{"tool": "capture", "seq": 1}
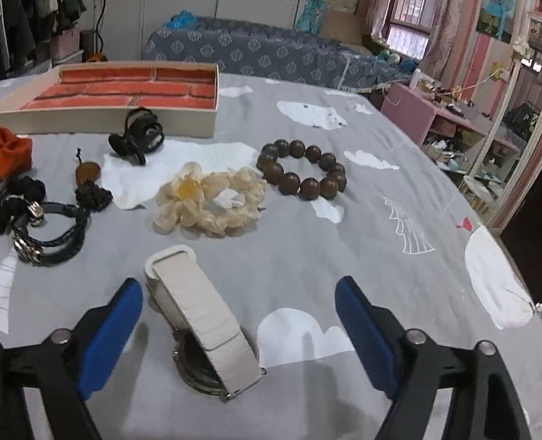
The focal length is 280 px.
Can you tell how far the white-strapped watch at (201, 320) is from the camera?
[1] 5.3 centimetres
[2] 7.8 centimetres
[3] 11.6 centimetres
3
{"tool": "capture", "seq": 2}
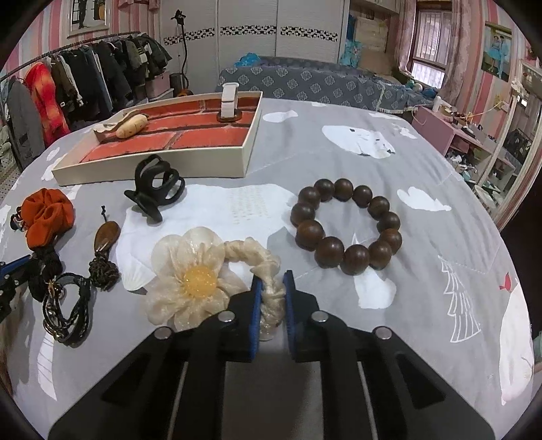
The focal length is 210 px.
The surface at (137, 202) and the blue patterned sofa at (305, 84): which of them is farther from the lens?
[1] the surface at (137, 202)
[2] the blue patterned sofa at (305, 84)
2
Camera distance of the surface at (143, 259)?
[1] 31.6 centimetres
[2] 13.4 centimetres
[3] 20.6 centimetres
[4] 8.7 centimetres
2
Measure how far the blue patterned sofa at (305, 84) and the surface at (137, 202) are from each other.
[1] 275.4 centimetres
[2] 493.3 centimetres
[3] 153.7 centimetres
3
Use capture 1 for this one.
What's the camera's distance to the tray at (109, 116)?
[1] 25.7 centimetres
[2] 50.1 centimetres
1
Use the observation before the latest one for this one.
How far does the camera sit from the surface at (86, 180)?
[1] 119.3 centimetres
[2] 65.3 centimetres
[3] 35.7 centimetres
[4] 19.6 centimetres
4
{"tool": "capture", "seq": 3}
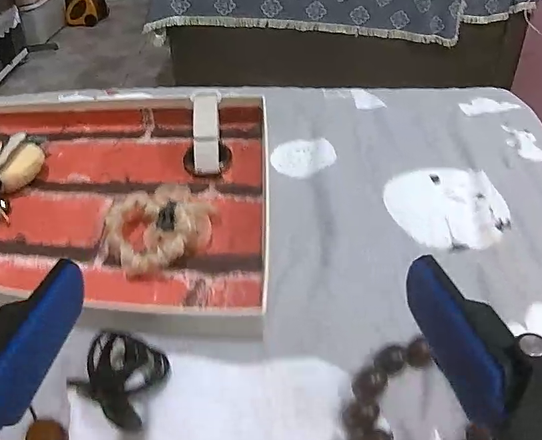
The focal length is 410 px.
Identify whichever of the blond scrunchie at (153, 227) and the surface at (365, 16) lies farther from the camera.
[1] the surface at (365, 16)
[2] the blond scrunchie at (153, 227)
1
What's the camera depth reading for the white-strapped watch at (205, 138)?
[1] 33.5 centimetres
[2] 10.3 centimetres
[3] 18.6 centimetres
1
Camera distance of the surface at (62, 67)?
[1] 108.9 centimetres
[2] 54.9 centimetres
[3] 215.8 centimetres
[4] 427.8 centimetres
3
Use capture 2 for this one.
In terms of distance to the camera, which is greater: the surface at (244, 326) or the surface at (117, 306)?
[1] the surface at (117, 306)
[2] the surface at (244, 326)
1
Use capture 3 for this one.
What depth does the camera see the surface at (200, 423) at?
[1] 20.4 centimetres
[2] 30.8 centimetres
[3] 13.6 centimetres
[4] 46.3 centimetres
1
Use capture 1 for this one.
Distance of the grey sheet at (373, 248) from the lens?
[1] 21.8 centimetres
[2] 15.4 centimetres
1
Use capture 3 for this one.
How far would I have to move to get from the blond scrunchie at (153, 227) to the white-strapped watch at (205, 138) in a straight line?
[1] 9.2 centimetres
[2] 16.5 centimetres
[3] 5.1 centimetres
1
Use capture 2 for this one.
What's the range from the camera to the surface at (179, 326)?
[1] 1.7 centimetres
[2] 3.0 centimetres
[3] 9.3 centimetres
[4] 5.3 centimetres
3
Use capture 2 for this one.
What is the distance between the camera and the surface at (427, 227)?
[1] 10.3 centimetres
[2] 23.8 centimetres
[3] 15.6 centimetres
3
